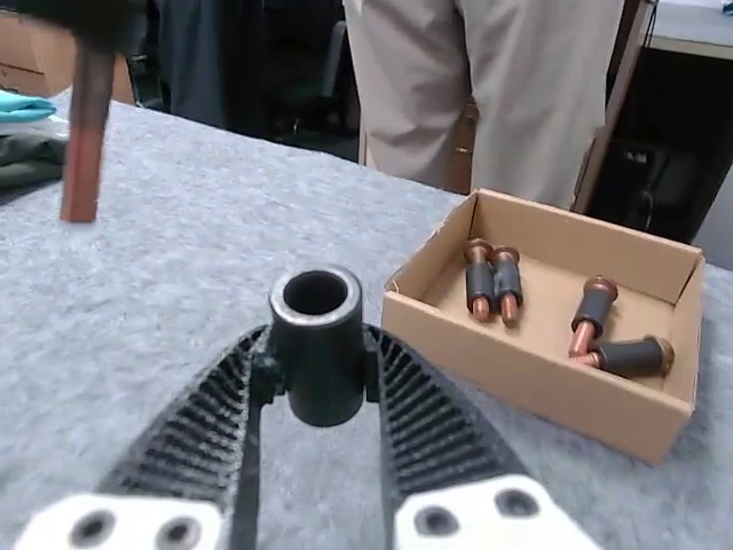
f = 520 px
Does the sleeve stretch wider than 0.0084 metres?
A: Yes
B: No

A

Tell me the distance from the camera to the sleeve.
A: 0.29 metres
B: 0.06 metres
C: 0.18 metres
D: 0.10 metres

D

